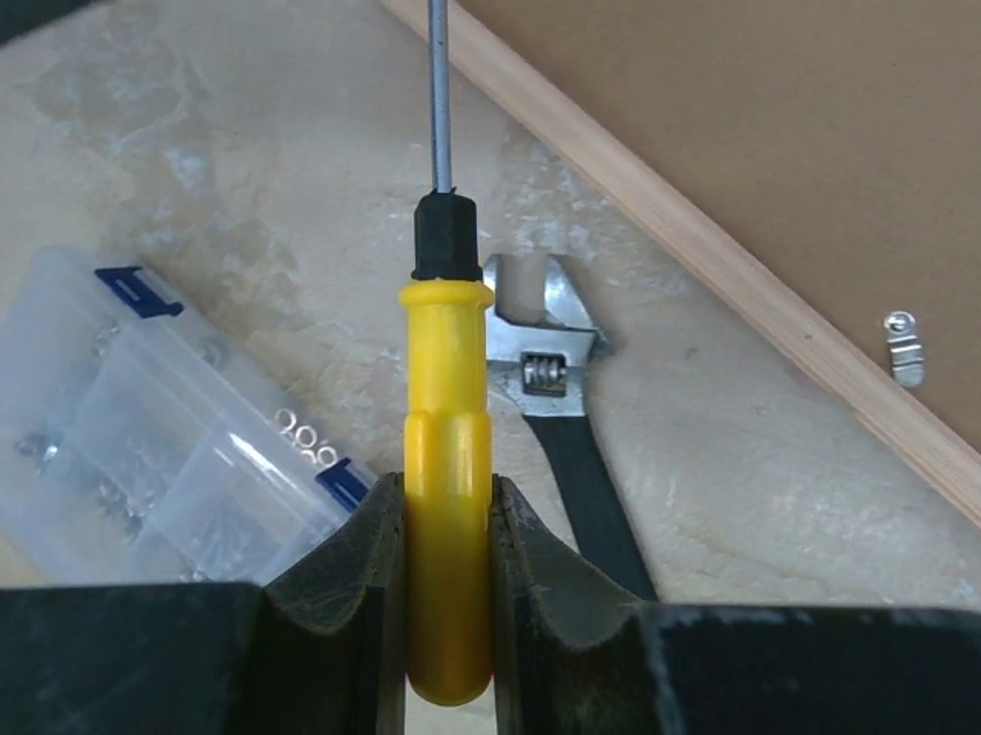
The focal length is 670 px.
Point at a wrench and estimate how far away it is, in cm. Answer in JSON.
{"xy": [541, 352], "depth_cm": 23.6}
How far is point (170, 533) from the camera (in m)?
0.28
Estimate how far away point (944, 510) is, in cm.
21.4
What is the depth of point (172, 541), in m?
0.28
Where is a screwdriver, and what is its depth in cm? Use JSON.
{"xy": [446, 299], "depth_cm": 12.7}
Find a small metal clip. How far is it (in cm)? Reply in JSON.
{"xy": [902, 328], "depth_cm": 20.2}
